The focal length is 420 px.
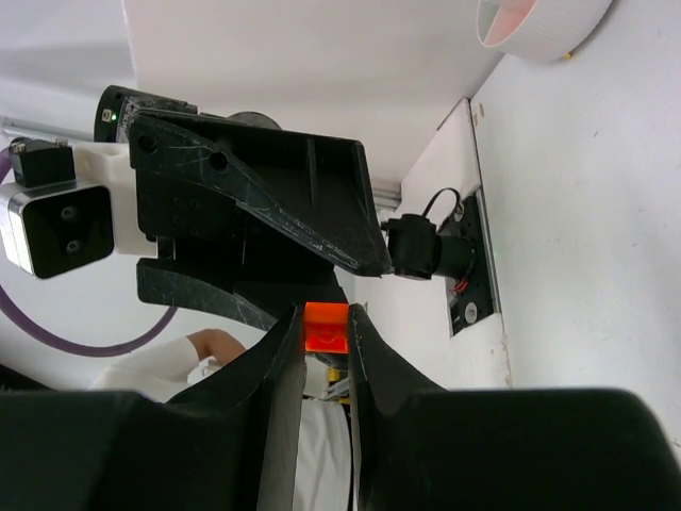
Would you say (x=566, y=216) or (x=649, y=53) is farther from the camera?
(x=566, y=216)

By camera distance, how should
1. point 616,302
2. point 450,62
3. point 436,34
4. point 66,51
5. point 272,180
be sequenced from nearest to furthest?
point 272,180 → point 616,302 → point 436,34 → point 450,62 → point 66,51

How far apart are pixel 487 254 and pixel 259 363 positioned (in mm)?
546

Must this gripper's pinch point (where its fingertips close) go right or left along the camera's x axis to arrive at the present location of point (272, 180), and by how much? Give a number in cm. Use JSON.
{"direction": "left", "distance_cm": 2.5}

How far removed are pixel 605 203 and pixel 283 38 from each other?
1.623 ft

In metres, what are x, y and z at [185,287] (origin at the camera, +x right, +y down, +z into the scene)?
(-0.076, 0.014, 0.203)

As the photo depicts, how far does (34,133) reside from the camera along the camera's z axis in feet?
2.810

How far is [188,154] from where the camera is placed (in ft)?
0.568

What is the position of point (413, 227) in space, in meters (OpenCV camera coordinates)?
(0.095, -0.042, 0.567)

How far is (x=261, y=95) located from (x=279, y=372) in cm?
72.5

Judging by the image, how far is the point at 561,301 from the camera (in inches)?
17.59

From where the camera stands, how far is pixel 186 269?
204mm

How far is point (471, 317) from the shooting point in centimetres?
60.5

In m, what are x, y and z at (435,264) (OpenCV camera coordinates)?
(0.133, 0.009, 0.601)

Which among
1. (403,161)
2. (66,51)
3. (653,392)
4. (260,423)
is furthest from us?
(403,161)

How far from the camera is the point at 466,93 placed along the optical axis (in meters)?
0.716

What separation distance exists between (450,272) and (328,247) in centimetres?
49.7

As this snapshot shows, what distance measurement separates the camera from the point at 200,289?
0.200 metres

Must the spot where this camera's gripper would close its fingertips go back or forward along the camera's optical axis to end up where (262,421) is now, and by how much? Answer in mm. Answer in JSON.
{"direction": "back", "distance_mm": 87}

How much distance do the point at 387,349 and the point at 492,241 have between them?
0.530m

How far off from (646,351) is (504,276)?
21.4cm

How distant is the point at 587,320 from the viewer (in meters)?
0.409

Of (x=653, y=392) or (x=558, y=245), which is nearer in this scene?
(x=653, y=392)

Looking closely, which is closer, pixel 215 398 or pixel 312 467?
pixel 215 398

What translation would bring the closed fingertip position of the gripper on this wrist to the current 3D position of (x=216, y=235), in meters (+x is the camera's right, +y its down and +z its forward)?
(-0.059, -0.031, 0.065)

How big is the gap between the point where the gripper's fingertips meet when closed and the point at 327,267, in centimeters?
7.5

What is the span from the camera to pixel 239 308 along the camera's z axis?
0.627 ft
